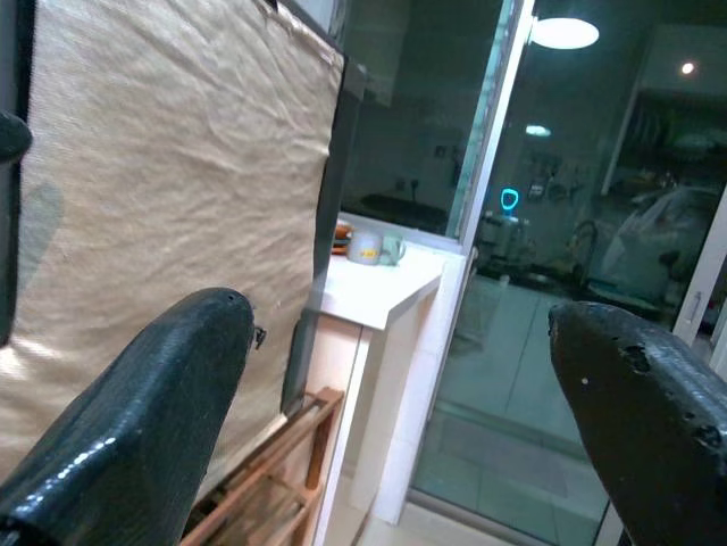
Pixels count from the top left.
Query: Please tell me whether the surface at column 663, row 352 or the beige cloth near column 172, row 171 is farther from the camera. Answer in a sentence.
Result: Ranking the surface at column 663, row 352 and the beige cloth near column 172, row 171 by depth, the farther comes out as the beige cloth near column 172, row 171.
Query: How far is the surface at column 319, row 389 from where the picture was taken? Give it in cm. Answer in a sentence.
Result: Seen from the camera, the surface at column 319, row 389 lies at a depth of 77.2 centimetres.
Query: Which is more close to camera, the surface at column 52, row 82 or the surface at column 293, row 327? Answer in a sentence.
Result: Of the surface at column 52, row 82 and the surface at column 293, row 327, the one in front from the camera's view is the surface at column 52, row 82.
Query: Work out how far the surface at column 596, row 381 is from the camera's viewpoint. Give it in cm. Answer in a sentence.
Result: The surface at column 596, row 381 sits 8.2 centimetres from the camera.
Query: The surface at column 623, row 461 — depth? Give it in cm. Answer in a sentence.
Result: The distance from the camera to the surface at column 623, row 461 is 7.5 centimetres.
